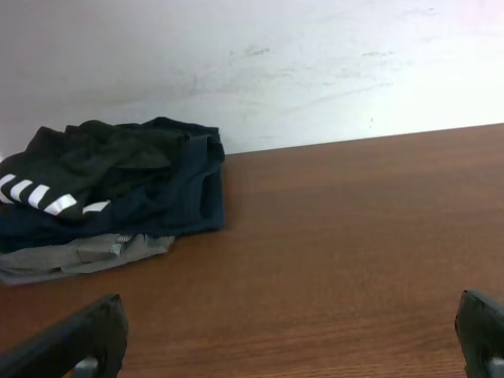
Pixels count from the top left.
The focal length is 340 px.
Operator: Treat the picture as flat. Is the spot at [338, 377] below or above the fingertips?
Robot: Below.
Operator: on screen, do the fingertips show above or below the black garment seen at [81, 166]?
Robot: Below.
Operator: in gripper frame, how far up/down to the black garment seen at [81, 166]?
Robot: Down by 81 mm.
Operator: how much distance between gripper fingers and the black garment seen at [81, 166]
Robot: 407 mm.
